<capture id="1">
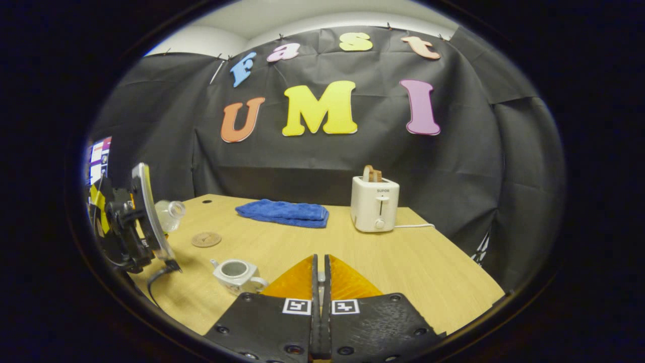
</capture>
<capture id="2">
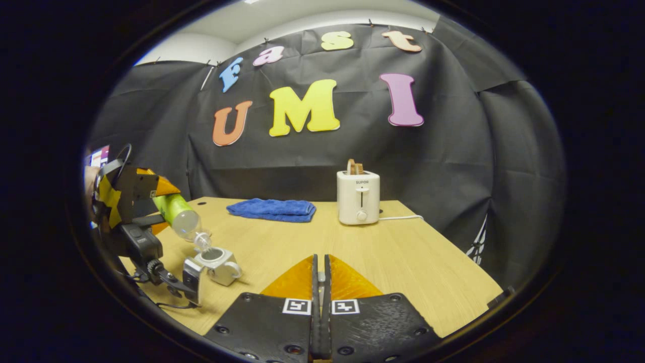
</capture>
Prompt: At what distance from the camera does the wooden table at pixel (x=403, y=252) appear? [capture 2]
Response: 296 millimetres

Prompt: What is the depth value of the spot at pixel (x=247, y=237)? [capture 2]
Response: 391 millimetres

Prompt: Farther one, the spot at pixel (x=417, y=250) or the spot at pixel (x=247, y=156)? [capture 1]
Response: the spot at pixel (x=247, y=156)

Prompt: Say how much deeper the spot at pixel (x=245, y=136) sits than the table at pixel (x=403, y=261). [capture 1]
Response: 504 millimetres

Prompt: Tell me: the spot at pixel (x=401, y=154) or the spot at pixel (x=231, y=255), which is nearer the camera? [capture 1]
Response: the spot at pixel (x=231, y=255)

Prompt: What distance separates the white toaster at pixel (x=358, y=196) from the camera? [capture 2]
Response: 458 millimetres

